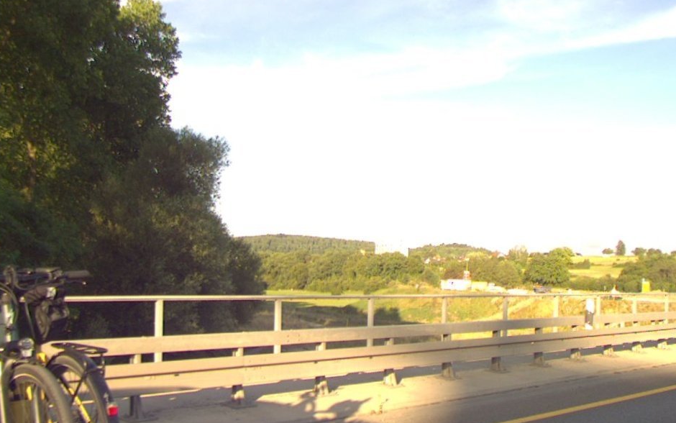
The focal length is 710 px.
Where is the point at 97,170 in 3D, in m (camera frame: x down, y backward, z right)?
(-2.69, -47.29, -16.25)

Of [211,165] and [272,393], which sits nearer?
[272,393]

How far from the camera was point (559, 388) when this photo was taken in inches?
417

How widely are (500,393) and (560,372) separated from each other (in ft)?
7.09

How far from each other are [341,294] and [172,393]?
3.66 metres

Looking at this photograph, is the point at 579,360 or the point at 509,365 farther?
the point at 579,360

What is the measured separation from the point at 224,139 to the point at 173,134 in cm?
591

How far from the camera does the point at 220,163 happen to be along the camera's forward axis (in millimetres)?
44037

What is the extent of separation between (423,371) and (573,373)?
104 inches

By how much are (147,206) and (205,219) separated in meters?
3.05

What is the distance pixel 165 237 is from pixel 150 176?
18.6 feet

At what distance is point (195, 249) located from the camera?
37070 millimetres

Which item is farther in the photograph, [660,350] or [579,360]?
[660,350]

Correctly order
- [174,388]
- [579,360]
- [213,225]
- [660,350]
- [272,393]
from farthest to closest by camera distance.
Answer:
[213,225], [660,350], [579,360], [272,393], [174,388]

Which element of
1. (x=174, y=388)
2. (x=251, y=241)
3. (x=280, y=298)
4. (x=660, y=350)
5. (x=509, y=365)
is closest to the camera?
(x=174, y=388)

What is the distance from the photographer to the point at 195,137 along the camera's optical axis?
39.5 metres

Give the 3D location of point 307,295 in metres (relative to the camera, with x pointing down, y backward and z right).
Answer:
(1.20, -10.64, -0.48)

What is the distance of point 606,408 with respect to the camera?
8816 mm

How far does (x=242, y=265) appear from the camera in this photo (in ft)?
170

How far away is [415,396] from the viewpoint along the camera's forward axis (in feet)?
29.5

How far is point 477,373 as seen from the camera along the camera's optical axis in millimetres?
11119

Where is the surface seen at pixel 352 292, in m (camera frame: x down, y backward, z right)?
(1.23, -11.30, 0.21)

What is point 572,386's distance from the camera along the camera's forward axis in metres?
10.7
